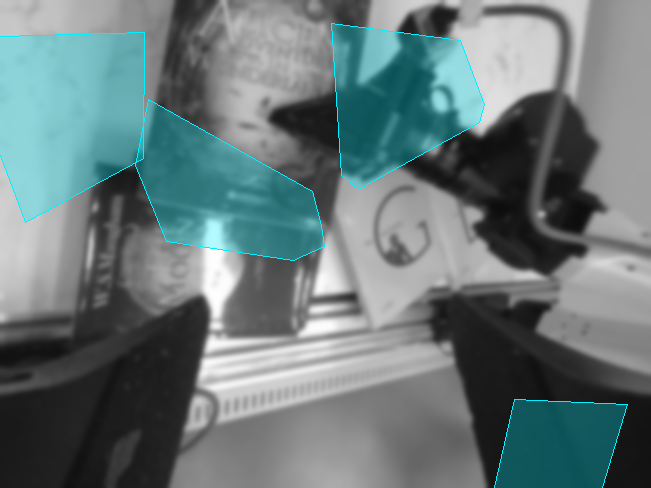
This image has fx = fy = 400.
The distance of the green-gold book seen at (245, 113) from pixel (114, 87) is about 133 mm.
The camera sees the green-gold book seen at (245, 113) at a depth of 316 mm.
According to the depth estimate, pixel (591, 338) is 471 mm from the camera.
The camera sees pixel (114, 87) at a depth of 349 mm.
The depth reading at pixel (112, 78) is 347 mm.
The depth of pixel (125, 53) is 349 mm.
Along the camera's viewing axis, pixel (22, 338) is 332 mm out.
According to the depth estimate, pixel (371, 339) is 563 mm from the camera.
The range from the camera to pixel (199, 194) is 311 mm.
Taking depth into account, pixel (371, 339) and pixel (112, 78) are 433 mm apart.
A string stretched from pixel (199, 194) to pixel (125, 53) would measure 158 mm.
